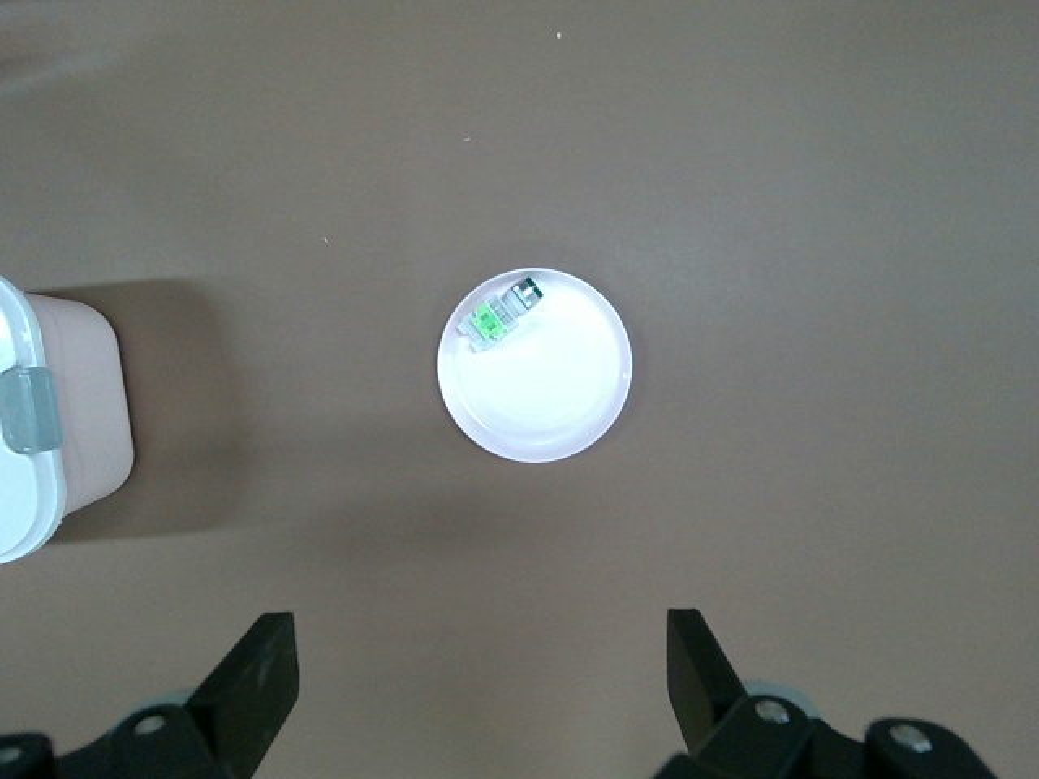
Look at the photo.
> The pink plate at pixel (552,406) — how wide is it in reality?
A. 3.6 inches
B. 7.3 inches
B
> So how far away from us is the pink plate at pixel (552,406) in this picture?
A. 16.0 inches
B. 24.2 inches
B
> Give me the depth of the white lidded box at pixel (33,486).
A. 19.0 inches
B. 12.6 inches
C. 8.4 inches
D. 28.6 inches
A
